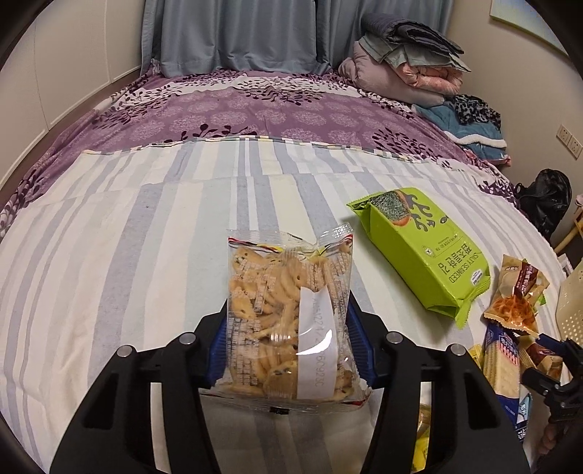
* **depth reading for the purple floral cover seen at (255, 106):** 23.0 in
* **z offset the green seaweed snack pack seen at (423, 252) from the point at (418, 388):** 3.9 in
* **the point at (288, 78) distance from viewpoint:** 34.6 in
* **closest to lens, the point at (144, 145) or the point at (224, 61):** the point at (144, 145)
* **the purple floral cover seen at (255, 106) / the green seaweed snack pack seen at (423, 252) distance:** 24.9 in
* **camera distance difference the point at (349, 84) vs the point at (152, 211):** 29.4 in
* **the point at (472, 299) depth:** 5.3 in
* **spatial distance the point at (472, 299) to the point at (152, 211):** 12.4 in
